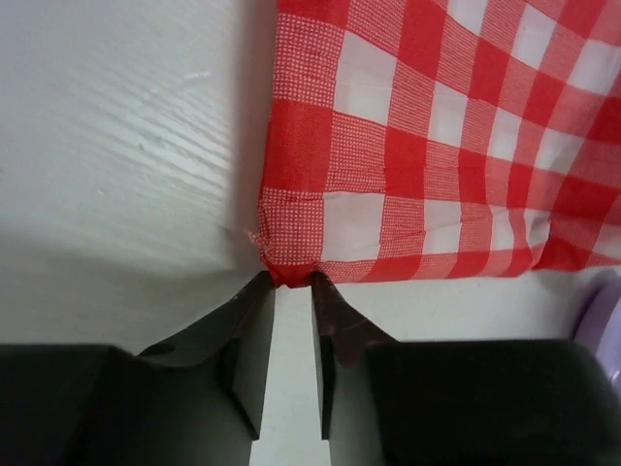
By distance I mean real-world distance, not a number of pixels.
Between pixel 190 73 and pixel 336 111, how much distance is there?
5.7 cm

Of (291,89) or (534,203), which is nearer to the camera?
(291,89)

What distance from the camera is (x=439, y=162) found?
0.653 ft

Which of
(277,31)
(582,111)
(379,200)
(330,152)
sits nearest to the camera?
(277,31)

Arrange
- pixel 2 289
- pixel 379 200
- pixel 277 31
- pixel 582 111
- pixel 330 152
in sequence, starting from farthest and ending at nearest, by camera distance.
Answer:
pixel 582 111 → pixel 379 200 → pixel 330 152 → pixel 277 31 → pixel 2 289

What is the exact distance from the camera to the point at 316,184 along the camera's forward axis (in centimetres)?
15.4

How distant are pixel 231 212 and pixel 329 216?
1.60 inches

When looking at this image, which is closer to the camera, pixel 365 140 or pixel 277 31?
pixel 277 31

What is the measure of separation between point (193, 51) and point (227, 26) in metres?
0.016

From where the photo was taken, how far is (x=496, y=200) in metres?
0.237

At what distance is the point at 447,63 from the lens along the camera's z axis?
183mm

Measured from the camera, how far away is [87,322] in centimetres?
12.2

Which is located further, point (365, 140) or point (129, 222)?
point (365, 140)

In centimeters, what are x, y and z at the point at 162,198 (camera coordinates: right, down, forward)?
(-5.1, -1.4, 12.9)

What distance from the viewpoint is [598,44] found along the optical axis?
244 millimetres

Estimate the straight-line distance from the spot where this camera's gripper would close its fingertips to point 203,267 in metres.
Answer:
0.036

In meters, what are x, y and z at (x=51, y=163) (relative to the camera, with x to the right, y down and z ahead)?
(-0.076, -0.022, 0.109)

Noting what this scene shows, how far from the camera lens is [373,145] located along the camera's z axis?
0.553 feet

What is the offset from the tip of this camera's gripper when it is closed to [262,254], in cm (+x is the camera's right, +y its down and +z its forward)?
(-1.4, -1.0, 0.2)

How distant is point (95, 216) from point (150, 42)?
0.057 meters

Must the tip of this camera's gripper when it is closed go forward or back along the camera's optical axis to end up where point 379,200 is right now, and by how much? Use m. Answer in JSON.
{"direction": "forward", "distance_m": 0.027}

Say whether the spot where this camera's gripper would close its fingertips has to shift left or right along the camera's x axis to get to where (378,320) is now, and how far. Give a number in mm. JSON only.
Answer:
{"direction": "right", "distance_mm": 41}

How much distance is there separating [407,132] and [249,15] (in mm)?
87

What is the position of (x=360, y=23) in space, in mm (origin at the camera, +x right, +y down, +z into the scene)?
(19, -84, 148)

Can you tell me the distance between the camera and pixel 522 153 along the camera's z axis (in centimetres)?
24.3

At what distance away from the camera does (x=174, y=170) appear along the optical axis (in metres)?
0.130
